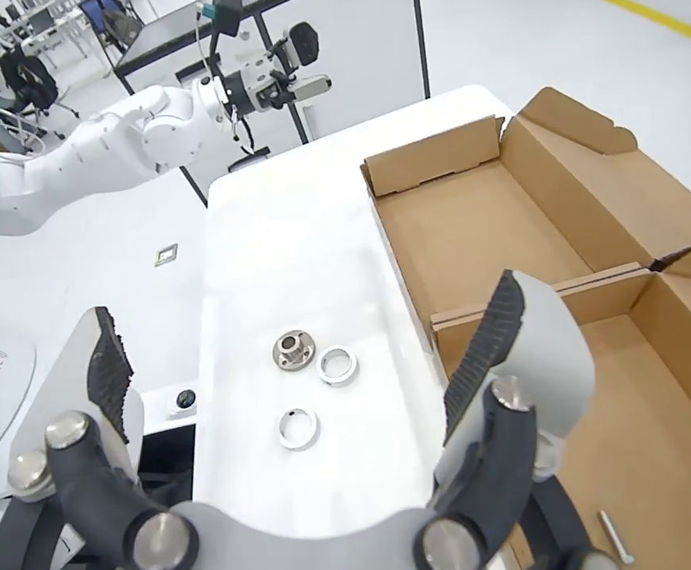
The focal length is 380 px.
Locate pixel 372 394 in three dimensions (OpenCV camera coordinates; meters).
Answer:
(0.025, 0.123, 0.431)

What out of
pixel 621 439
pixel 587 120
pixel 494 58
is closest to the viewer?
pixel 621 439

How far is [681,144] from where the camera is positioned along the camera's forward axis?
1447mm

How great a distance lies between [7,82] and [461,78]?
12.306ft

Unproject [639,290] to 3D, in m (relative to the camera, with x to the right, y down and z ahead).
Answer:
(0.290, 0.006, 0.394)

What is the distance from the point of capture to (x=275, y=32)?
87.2 centimetres

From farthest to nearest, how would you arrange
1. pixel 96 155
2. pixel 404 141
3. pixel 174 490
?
1. pixel 174 490
2. pixel 404 141
3. pixel 96 155

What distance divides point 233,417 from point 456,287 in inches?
12.44

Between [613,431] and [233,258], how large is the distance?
1.817 feet

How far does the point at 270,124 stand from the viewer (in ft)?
3.37

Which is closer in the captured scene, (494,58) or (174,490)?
(174,490)

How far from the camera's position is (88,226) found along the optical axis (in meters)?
2.23

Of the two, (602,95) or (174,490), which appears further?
(602,95)

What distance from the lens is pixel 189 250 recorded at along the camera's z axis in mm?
1784

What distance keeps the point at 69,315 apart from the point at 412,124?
5.972ft

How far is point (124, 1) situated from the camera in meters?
4.00

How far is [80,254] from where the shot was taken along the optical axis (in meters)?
2.06

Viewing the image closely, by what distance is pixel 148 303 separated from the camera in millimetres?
1629

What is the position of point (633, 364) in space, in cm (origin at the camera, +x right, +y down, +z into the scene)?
(27.9, 7.8, 38.7)

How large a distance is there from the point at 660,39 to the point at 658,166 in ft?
6.24

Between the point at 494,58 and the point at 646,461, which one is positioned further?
the point at 494,58

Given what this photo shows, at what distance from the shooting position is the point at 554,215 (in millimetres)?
513

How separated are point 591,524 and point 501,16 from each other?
2.94 m
